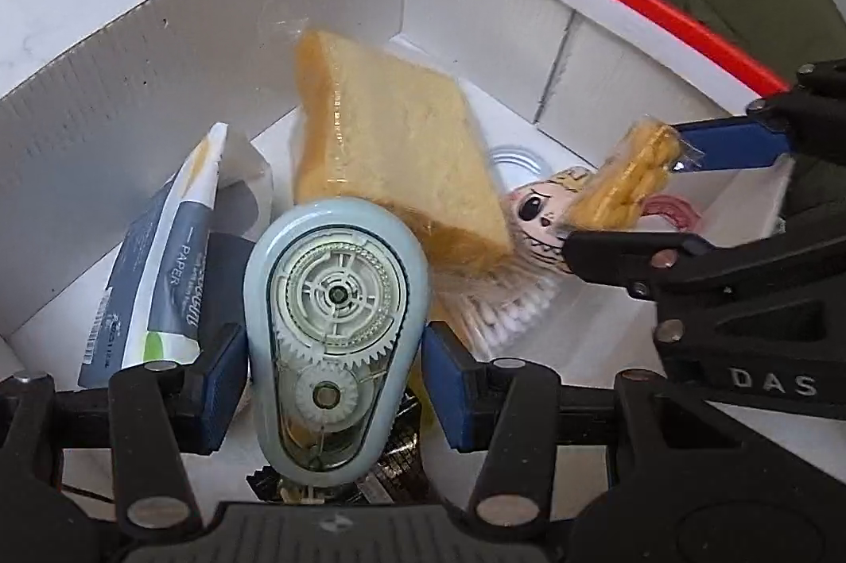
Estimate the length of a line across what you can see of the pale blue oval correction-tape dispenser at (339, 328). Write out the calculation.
Real span: about 7.0 cm
Edges: (329, 199), (352, 481)
Apparent span = sqrt((352 - 329)^2 + (481 - 199)^2) = 283 px
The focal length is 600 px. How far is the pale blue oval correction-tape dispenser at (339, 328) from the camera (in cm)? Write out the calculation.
Depth = focal length * real span / apparent span = 600 * 7.0 / 283 = 14.8 cm
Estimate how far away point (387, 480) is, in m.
0.164
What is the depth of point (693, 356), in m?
0.114
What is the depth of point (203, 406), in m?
0.100
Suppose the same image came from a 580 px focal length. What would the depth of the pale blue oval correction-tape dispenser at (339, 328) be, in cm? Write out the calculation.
Depth = focal length * real span / apparent span = 580 * 7.0 / 283 = 14.3 cm
